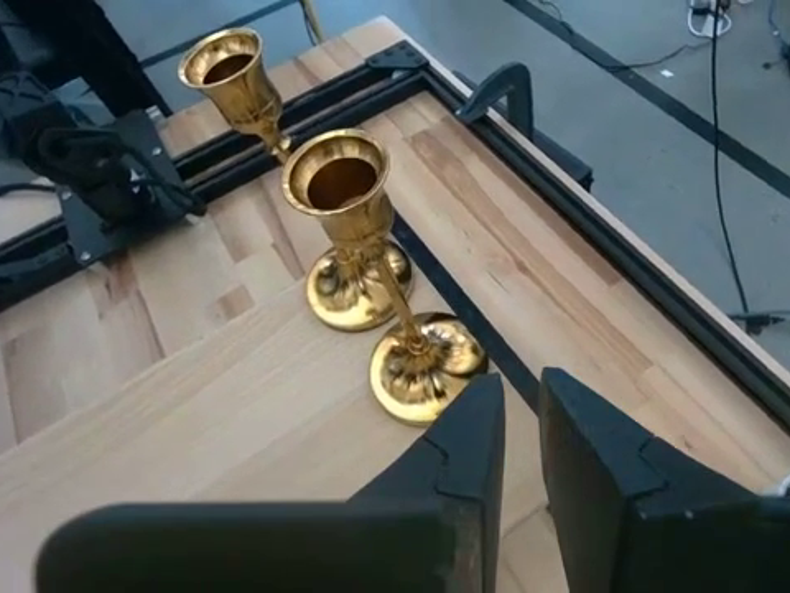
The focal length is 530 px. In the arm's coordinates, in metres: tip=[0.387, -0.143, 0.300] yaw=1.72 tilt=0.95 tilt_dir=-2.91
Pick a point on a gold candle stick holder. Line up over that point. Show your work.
Gold candle stick holder: at (428, 356)
Going straight down, the gripper lands at: (543, 573)
Gap right in the picture: about -0.052 m
Gap up in the picture: about 0.086 m
Picture right, in the arm's axes = (cos(yaw), sin(yaw)) = (cos(1.72), sin(1.72)) = (-0.149, 0.989)
Picture up, in the arm's axes = (-sin(yaw), cos(yaw)) = (-0.989, -0.149)
Move = gap right * picture right + gap up * picture up = -0.052 * (-0.149, 0.989) + 0.086 * (-0.989, -0.149) = (-0.077, -0.064) m
Goal = tip + move = (0.387, -0.143) + (-0.077, -0.064) = (0.310, -0.207) m
Length of the move = sqrt((-0.077)^2 + (-0.064)^2) = 0.100 m
Lined up before the move (within 0.02 m)? 0.100 >= 0.02, so no
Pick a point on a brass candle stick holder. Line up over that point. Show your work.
Brass candle stick holder: at (219, 68)
Going straight down, the gripper lands at: (543, 573)
Gap right in the picture: about -0.109 m
Gap up in the picture: about 0.142 m
Picture right, in the arm's axes = (cos(yaw), sin(yaw)) = (cos(1.72), sin(1.72)) = (-0.149, 0.989)
Picture up, in the arm's axes = (-sin(yaw), cos(yaw)) = (-0.989, -0.149)
Move = gap right * picture right + gap up * picture up = -0.109 * (-0.149, 0.989) + 0.142 * (-0.989, -0.149) = (-0.124, -0.129) m
Goal = tip + move = (0.387, -0.143) + (-0.124, -0.129) = (0.263, -0.272) m
Length of the move = sqrt((-0.124)^2 + (-0.129)^2) = 0.179 m
Lined up before the move (within 0.02 m)? 0.179 >= 0.02, so no
